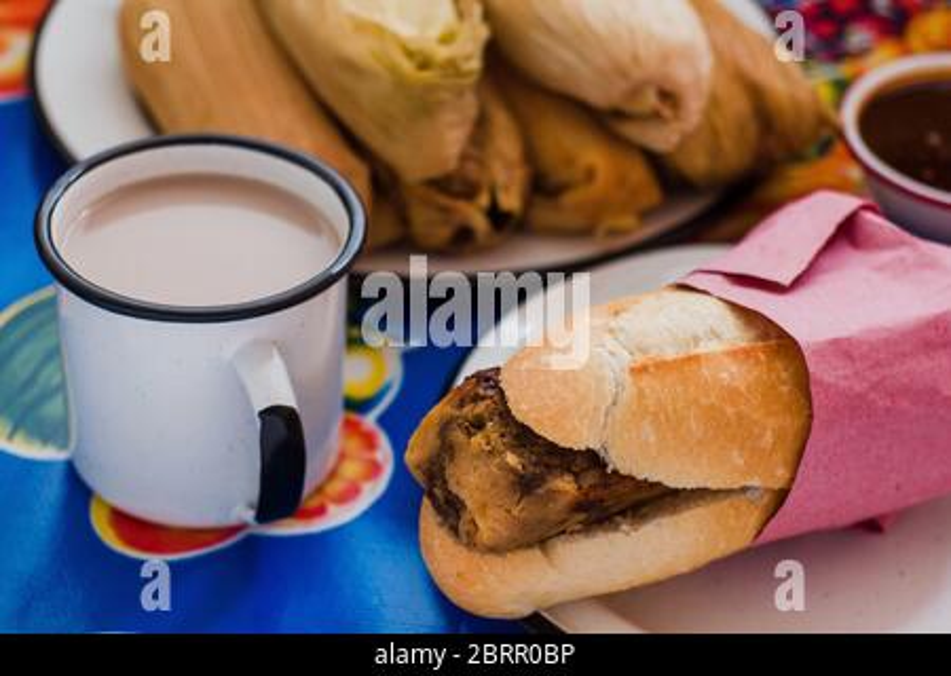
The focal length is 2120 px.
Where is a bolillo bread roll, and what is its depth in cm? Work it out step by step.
Position in the image: (643, 432)
Opposite edges: (423, 546), (804, 364)
Apparent size = √((804 - 423)² + (546 - 364)²) = 422 px
Real size ≈ 10.4 cm
Distance = focal length · real size / apparent size = 2120 · 10.4 / 422 = 52.2 cm
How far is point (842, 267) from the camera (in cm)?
57.0
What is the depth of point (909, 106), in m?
0.69
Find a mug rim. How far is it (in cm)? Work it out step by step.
Position in the image: (199, 311)
Opposite edges: (34, 239), (364, 231)
Apparent size = √((364 - 34)² + (239 - 231)²) = 330 px
Real size ≈ 8.2 cm
Distance = focal length · real size / apparent size = 2120 · 8.2 / 330 = 52.7 cm
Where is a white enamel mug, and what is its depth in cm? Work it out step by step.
Position in the image: (206, 364)
Opposite edges: (197, 136), (210, 524)
Apparent size = √((210 - 197)² + (524 - 136)²) = 388 px
Real size ≈ 9.9 cm
Distance = focal length · real size / apparent size = 2120 · 9.9 / 388 = 54.1 cm
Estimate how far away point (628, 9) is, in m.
0.64
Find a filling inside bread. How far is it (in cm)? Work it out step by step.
Position in the image: (514, 476)
Opposite edges: (425, 448), (668, 495)
Apparent size = √((668 - 425)² + (495 - 448)²) = 248 px
Real size ≈ 6.1 cm
Distance = focal length · real size / apparent size = 2120 · 6.1 / 248 = 52.1 cm
